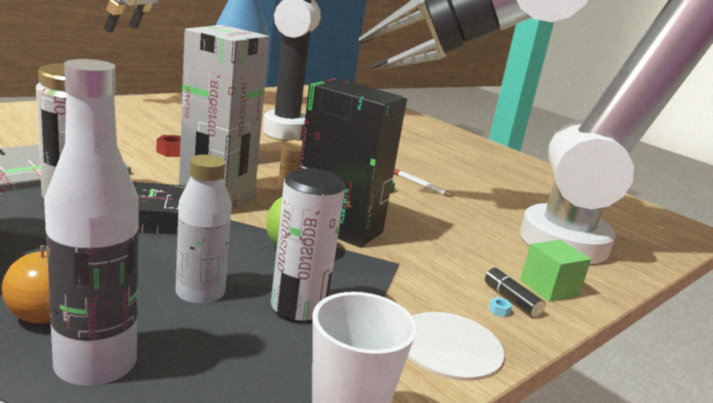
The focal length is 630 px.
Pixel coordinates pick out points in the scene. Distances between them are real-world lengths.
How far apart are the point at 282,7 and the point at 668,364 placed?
1738 millimetres

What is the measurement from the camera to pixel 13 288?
492mm

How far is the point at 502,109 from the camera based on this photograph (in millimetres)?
2038

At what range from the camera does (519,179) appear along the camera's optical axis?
104.8 centimetres

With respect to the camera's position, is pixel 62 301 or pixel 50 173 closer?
pixel 62 301

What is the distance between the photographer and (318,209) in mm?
528

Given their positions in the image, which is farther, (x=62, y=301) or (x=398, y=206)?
(x=398, y=206)

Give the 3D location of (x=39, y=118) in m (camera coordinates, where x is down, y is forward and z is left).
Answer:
(-0.090, 0.681, 0.343)

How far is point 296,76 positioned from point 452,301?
0.522m

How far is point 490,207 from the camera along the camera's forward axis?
911 millimetres

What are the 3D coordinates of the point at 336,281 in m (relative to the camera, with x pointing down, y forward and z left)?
(0.083, 0.652, 0.020)

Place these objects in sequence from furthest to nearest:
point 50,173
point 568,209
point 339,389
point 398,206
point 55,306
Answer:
point 398,206
point 568,209
point 50,173
point 55,306
point 339,389

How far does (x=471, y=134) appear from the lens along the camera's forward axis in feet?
4.131

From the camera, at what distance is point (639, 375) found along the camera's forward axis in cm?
194.4

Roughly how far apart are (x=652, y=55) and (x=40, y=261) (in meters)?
0.650

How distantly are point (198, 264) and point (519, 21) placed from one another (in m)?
0.462

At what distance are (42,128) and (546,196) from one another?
0.713 meters

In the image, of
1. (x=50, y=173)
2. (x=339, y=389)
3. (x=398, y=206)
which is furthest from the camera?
(x=398, y=206)

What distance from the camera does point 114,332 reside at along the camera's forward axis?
1.494ft

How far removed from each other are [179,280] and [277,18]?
542mm

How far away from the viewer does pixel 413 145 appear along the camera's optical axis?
113.4 cm

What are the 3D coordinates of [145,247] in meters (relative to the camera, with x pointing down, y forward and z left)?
(0.048, 0.660, 0.221)
